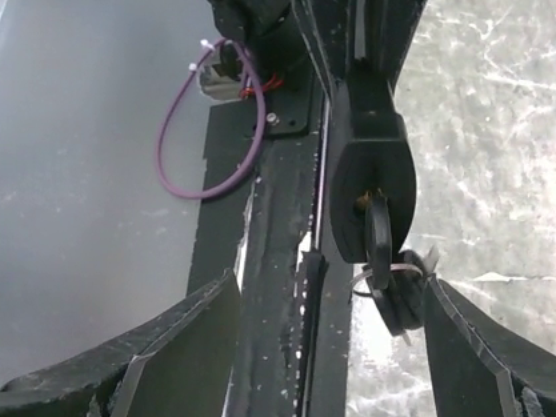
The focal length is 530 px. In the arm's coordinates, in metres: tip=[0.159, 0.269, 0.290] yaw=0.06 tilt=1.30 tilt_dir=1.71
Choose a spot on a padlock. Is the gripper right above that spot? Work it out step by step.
Padlock: at (368, 163)
Spot straight below the gripper: (439, 395)
Gap right in the picture ≈ 0.011 m, after correcting for the viewing angle (in raw pixels, the point is left of the landing spot)
Gap up in the picture ≈ 0.042 m
Picture right, in the arm's axes = (cos(yaw), sin(yaw)) = (cos(0.06), sin(0.06)) = (0.998, 0.060)
Picture up, in the arm's axes = (-sin(yaw), cos(yaw)) = (-0.060, 0.998)
Move = gap right × picture right + gap up × picture up = 0.011 × (0.998, 0.060) + 0.042 × (-0.060, 0.998) = (0.008, 0.043) m
New position = tip + move = (0.159, 0.269) + (0.008, 0.043) = (0.167, 0.312) m
Distance to move = √(0.008² + 0.043²) = 0.044 m
Lined up (within 0.02 m)? 0.044 ≥ 0.02, so no
